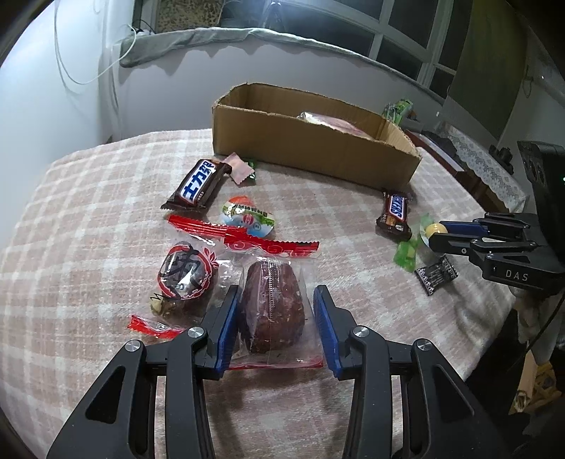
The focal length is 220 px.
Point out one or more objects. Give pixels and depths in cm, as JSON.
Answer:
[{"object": "red-patterned packet", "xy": [187, 272], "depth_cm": 11.0}, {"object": "round foil-topped snack", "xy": [247, 215], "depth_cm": 16.1}]

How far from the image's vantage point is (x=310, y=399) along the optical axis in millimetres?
98

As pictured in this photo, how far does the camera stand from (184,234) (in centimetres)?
13.5

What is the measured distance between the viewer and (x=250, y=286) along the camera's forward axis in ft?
0.351

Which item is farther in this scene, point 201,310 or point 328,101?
point 328,101

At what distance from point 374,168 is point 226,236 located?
0.189 metres

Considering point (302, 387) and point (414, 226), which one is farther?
point (414, 226)

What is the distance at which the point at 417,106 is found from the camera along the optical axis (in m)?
0.807

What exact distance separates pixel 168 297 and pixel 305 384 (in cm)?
9.1

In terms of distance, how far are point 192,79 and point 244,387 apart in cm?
74.1

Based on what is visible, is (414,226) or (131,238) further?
(414,226)

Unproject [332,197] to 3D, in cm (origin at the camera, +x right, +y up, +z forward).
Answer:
(5.8, 4.1, 22.6)

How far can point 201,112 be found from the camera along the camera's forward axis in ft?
1.989

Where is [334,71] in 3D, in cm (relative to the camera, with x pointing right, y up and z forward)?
(20.3, 60.1, 61.2)

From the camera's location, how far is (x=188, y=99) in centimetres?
55.2

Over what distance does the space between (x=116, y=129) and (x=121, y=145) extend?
1.561 ft

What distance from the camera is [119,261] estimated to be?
13.3cm

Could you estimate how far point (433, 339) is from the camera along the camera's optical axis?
130mm
